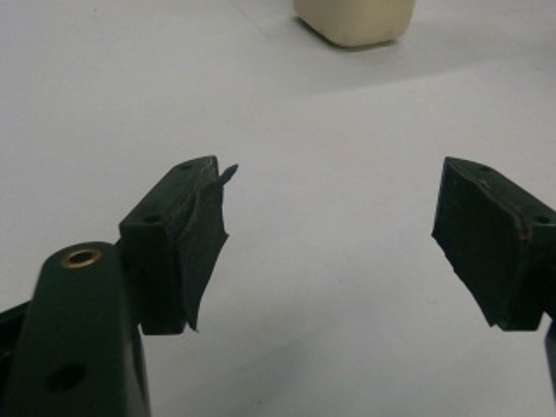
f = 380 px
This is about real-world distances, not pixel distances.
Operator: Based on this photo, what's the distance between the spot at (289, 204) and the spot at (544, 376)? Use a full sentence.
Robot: Measured in 3D, the distance from the spot at (289, 204) to the spot at (544, 376) is 124 millimetres.
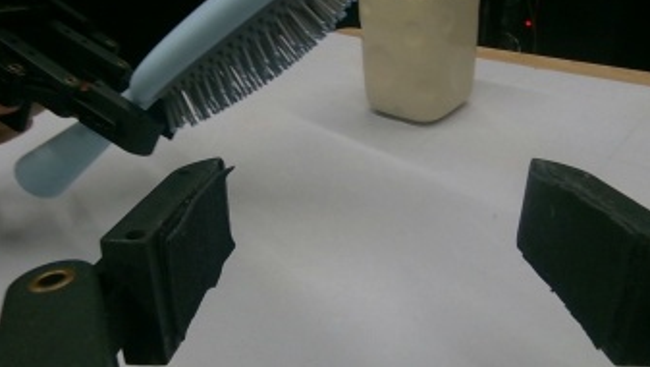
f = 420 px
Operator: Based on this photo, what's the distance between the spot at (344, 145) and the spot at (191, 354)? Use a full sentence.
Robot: Measured in 3D, the distance from the spot at (344, 145) to the spot at (191, 354) is 199 millimetres.
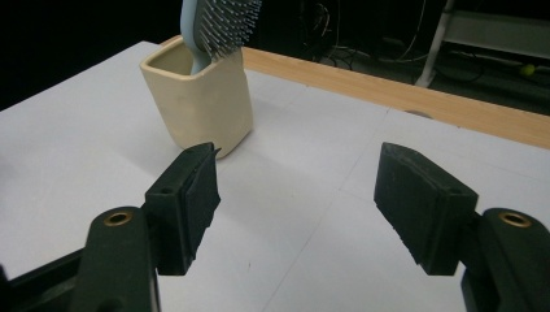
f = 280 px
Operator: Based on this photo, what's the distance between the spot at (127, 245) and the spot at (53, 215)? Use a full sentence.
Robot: Measured in 3D, the distance from the spot at (127, 245) to the spot at (53, 215) is 301 millimetres.
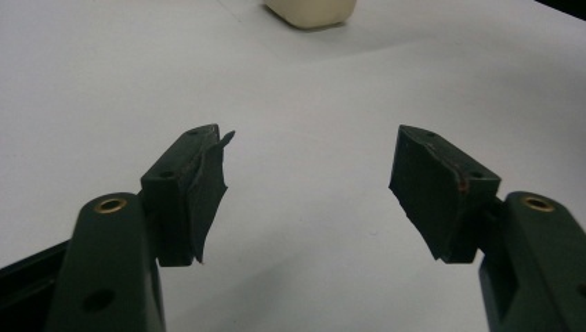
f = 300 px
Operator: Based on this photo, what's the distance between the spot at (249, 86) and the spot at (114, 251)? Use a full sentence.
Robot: Measured in 3D, the distance from the spot at (249, 86) to the spot at (114, 251) is 177 millimetres.
